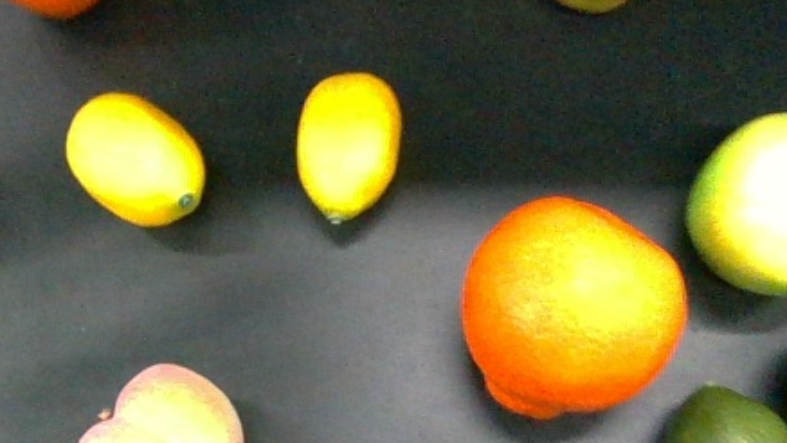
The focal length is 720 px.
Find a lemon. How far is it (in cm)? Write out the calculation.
Location: (135, 161)
Edges: (76, 116), (197, 206)
Size in pixels = √((197 - 76)² + (206 - 116)²) = 151 px
True size ≈ 7.9 cm
Distance from the camera = focal length · true size / size in pixels = 720 · 7.9 / 151 = 37.7 cm
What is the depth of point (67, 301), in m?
0.41
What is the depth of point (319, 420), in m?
0.37
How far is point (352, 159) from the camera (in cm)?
36.6
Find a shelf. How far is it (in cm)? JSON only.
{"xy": [303, 353], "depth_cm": 38.2}
